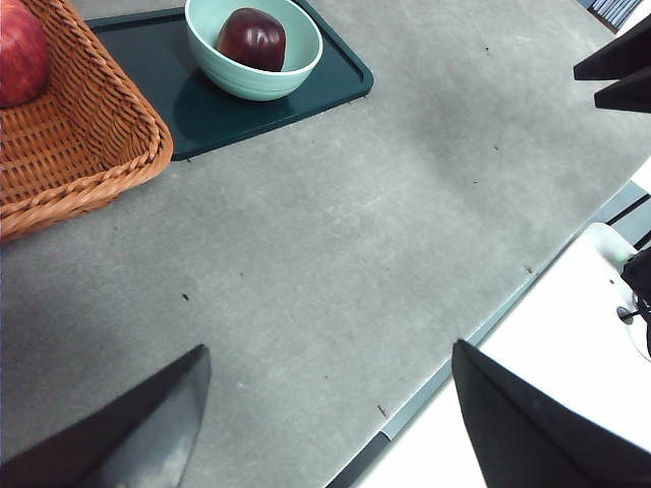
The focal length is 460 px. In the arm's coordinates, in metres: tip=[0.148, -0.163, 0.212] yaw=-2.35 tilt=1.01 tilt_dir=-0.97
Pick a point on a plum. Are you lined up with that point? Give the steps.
Plum: pixel (255, 39)
Going straight down, the gripper lands at: (235, 480)
Error right in the picture ≈ -0.034 m, ignoring height (the point only appears right of the landing spot because of the viewpoint)
Error up in the picture ≈ 0.325 m
Picture right, in the arm's axes = (cos(yaw), sin(yaw)) = (cos(-2.35), sin(-2.35)) = (-0.703, -0.711)
Picture up, in the arm's axes = (-sin(yaw), cos(yaw)) = (0.711, -0.703)
Move = error right · picture right + error up · picture up = -0.034 · (-0.703, -0.711) + 0.325 · (0.711, -0.703) = (0.255, -0.204) m
New position = tip + move = (0.148, -0.163) + (0.255, -0.204) = (0.403, -0.367) m
Distance to move = √(0.255² + (-0.204)²) = 0.327 m
Lined up (within 0.02 m)? 0.327 ≥ 0.02, so no
